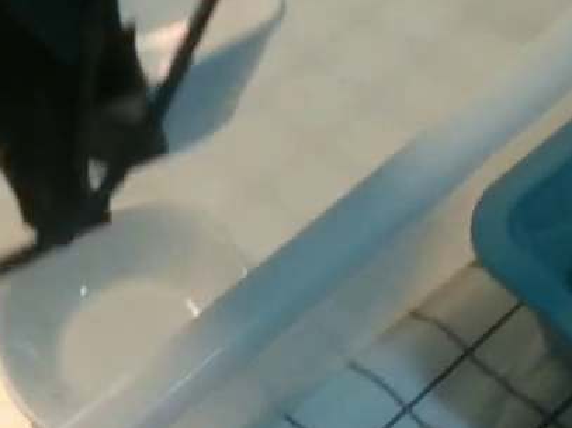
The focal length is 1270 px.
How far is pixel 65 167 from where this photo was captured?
0.358 meters

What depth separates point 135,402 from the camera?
42.9 centimetres

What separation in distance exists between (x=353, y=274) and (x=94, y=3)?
0.151m

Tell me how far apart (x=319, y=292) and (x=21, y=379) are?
0.647 ft

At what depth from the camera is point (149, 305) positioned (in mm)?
609

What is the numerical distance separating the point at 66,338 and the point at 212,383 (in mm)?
178

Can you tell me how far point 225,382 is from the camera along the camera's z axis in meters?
0.452

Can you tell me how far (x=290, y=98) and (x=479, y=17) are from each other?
0.360 feet

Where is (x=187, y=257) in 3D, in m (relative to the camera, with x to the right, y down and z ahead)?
(-0.047, 0.021, 0.613)

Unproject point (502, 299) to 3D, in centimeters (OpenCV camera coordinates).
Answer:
(9.9, 4.0, 60.4)

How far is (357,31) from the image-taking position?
712mm

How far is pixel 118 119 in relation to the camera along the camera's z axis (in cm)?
40.3

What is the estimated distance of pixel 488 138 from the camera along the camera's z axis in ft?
1.598

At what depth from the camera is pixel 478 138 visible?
485 millimetres

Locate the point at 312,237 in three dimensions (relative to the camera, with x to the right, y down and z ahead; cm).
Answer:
(0.9, 0.9, 46.4)

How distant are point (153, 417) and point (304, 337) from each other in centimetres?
10.9

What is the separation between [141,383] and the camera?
43.2 cm
